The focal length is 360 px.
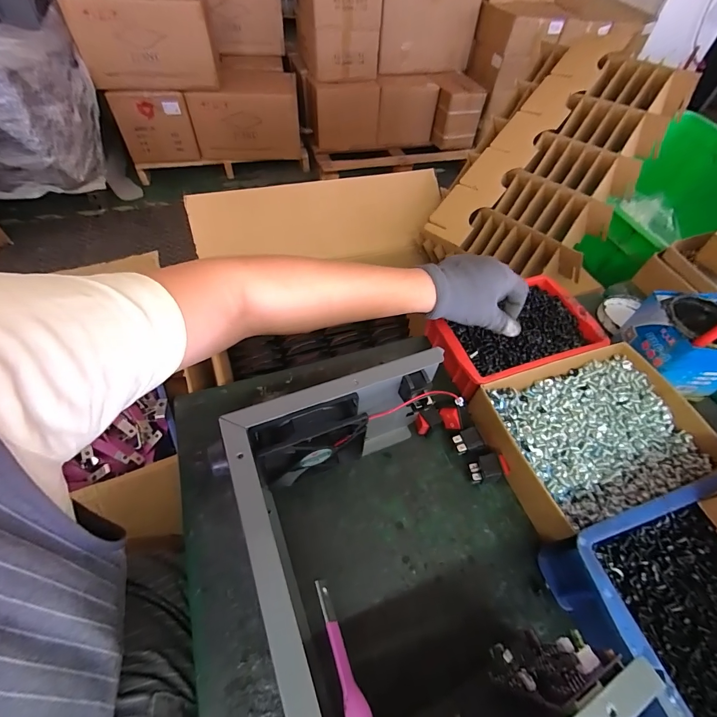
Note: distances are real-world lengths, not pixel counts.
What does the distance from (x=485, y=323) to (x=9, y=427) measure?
38.3 cm

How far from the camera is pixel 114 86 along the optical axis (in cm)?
163.4

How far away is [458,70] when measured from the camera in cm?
208.5

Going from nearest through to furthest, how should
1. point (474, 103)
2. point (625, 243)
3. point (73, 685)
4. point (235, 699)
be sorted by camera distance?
point (73, 685) → point (235, 699) → point (625, 243) → point (474, 103)

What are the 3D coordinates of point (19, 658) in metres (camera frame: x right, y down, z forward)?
(-0.162, 0.144, 0.179)

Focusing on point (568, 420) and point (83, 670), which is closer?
point (83, 670)

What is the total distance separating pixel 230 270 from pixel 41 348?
5.95 inches

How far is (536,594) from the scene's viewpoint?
12.85 inches

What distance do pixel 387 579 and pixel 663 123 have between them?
2.813 ft

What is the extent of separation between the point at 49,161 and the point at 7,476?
1983 millimetres

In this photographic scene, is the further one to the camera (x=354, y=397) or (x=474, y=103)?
(x=474, y=103)

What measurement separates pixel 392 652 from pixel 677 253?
2.132ft

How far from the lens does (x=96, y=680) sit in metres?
0.219

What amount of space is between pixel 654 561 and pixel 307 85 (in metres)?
2.450

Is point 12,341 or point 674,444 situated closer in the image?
point 12,341

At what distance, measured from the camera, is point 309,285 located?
0.342 metres

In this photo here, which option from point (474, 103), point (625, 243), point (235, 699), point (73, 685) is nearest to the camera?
point (73, 685)

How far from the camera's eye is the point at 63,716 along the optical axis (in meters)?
0.199

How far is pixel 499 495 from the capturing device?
379 millimetres

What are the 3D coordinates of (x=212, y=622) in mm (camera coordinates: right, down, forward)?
(-121, 221, 307)

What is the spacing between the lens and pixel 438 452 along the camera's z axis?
0.407 meters

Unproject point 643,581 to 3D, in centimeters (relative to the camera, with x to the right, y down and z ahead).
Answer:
(23.8, 18.6, 30.1)

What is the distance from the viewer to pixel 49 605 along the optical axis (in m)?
0.194
